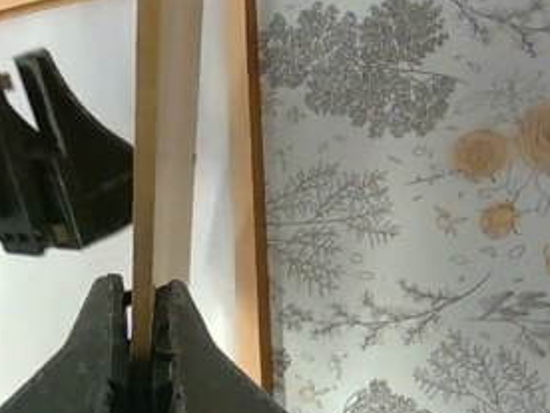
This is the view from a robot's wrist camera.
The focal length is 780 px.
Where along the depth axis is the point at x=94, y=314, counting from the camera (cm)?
11.9 cm
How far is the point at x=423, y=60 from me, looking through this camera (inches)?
19.2 in
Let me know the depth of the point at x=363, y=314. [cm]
49.1 cm
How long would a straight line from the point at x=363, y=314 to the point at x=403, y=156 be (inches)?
3.9 in
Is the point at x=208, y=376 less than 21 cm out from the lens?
Yes
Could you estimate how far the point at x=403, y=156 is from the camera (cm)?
48.8 cm
